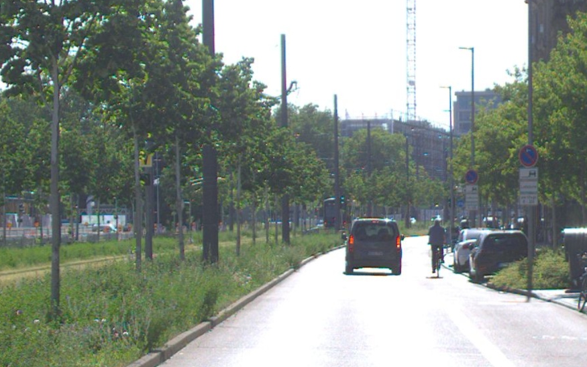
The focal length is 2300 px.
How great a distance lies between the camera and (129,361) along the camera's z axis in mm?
22582

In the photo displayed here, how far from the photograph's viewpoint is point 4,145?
7651cm

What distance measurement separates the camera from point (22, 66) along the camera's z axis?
87.9 feet

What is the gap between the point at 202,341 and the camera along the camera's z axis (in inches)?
1106

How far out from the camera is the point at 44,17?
26.1 m

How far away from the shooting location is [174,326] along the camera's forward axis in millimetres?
26065

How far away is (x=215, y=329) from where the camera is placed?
101ft

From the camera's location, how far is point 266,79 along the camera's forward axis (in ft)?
186

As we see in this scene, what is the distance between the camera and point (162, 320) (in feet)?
85.6
